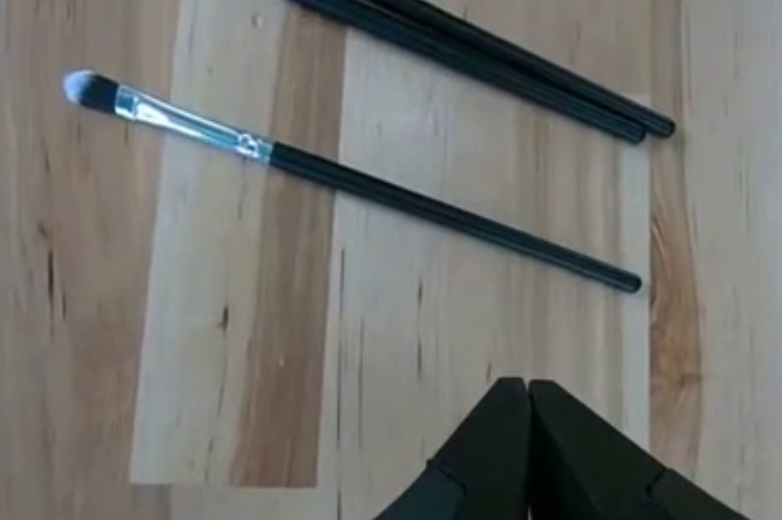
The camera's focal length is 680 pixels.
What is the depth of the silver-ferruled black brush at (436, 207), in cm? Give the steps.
Physical span: about 15.6 cm
Opposite edges: (65, 81), (638, 277)
Apparent span = sqrt((638 - 65)^2 + (277 - 81)^2) = 606 px
Depth = focal length * physical span / apparent span = 680 * 15.6 / 606 = 17.5 cm
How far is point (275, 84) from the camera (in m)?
0.179
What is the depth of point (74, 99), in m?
0.169
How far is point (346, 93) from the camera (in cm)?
18.2
